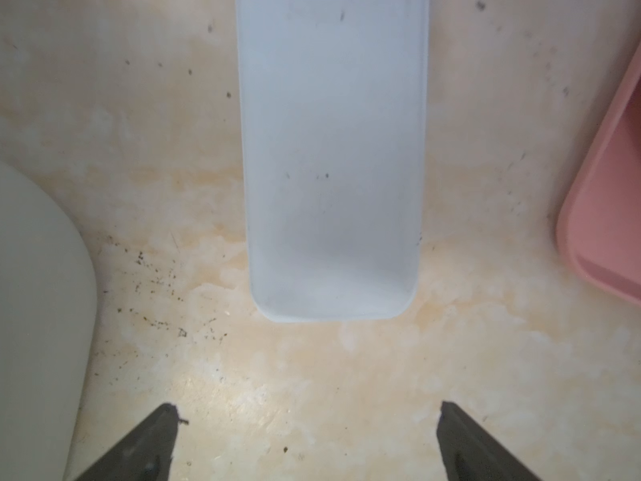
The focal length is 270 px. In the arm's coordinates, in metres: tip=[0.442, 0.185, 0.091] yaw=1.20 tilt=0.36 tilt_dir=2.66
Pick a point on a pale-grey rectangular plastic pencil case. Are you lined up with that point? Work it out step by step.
Pale-grey rectangular plastic pencil case: at (331, 167)
Where the gripper would land: (305, 325)
Gap right in the picture ≈ 0.010 m
Gap up in the picture ≈ 0.083 m
Picture right, in the arm's axes = (cos(yaw), sin(yaw)) = (cos(1.20), sin(1.20)) = (0.362, 0.932)
Picture up, in the arm's axes = (-sin(yaw), cos(yaw)) = (-0.932, 0.362)
Move = gap right × picture right + gap up × picture up = 0.010 × (0.362, 0.932) + 0.083 × (-0.932, 0.362) = (-0.074, 0.039) m
New position = tip + move = (0.442, 0.185) + (-0.074, 0.039) = (0.368, 0.224) m
Distance to move = √((-0.074)² + 0.039²) = 0.084 m
Lined up (within 0.02 m)? 0.084 ≥ 0.02, so no
